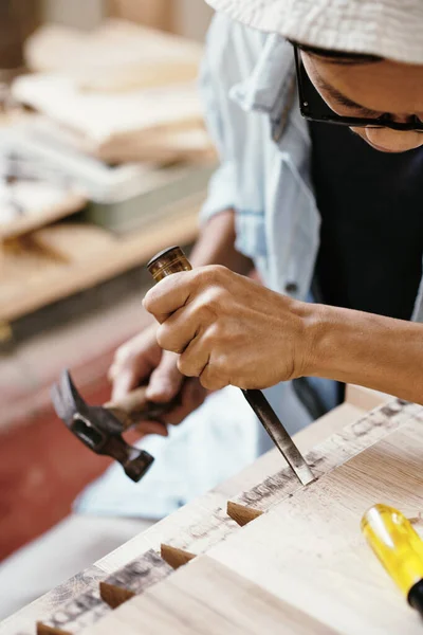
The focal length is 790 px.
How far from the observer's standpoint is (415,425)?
0.93 meters

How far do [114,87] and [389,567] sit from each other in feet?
6.38

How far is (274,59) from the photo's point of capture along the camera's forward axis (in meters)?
1.23

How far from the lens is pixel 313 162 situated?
1.34 m

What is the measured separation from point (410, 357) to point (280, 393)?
1.87ft

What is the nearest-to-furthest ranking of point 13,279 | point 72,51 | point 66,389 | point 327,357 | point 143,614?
point 143,614
point 327,357
point 66,389
point 13,279
point 72,51

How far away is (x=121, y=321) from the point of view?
9.12ft

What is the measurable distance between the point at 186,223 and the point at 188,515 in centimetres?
150

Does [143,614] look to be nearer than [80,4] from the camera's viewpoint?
Yes

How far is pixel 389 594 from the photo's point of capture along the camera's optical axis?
70 cm

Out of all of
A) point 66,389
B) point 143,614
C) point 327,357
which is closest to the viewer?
point 143,614

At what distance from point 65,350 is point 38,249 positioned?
508 millimetres

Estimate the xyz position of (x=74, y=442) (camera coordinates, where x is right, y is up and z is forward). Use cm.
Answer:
(-42, -38, 243)

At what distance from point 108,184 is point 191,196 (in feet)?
0.95

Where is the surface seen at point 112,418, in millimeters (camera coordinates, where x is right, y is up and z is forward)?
(-143, -146, 1144)

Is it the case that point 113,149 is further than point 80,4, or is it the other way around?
point 80,4

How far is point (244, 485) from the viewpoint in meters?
0.98

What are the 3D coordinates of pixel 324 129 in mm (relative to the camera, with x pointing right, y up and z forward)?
(184, 307, 1293)

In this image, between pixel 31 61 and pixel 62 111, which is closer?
pixel 62 111

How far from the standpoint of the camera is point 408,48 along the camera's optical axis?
610 mm

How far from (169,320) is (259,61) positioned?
547mm

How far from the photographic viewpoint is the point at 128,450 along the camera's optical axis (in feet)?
3.69

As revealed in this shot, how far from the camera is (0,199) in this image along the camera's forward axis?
6.76 ft
